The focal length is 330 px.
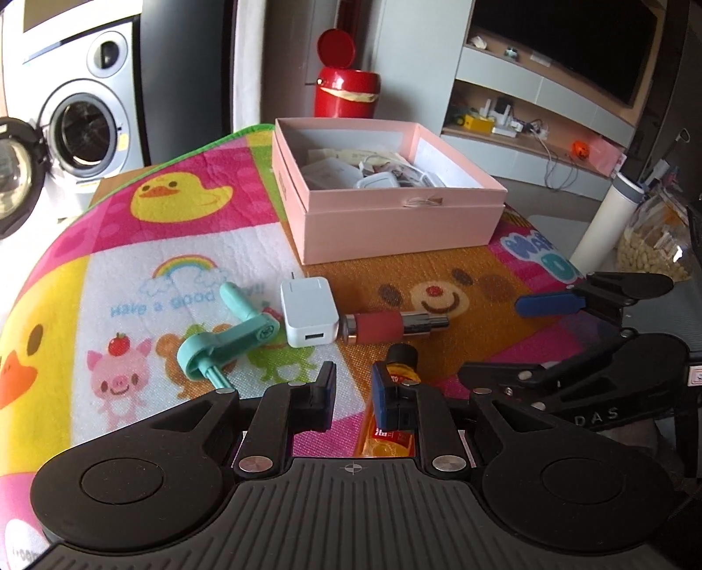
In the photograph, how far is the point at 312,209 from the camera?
0.787ft

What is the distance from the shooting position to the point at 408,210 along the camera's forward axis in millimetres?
268

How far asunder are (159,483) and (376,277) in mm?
242

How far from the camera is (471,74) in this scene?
4.676ft

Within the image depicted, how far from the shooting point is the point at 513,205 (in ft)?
5.617

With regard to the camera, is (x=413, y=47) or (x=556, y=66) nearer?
(x=413, y=47)

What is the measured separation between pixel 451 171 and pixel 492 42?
5.771 ft

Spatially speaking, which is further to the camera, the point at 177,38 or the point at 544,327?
the point at 177,38

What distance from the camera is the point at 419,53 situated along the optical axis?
1.316 meters

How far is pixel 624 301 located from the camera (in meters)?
0.159

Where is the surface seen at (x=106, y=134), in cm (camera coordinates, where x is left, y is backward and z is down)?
(101.2, -96.0, -64.3)

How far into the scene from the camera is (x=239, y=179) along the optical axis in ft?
1.215

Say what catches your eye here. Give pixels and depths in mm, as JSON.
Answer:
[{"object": "white charger", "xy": [309, 316], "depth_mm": 210}, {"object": "open pink box", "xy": [395, 219], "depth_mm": 270}]

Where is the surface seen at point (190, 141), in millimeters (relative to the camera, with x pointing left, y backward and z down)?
(622, -1063, -573)

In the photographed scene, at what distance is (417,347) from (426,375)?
24 mm

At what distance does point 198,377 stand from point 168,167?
1.069 feet

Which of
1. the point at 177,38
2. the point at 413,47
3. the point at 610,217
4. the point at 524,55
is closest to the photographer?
the point at 610,217

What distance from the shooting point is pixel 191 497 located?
0.152 ft
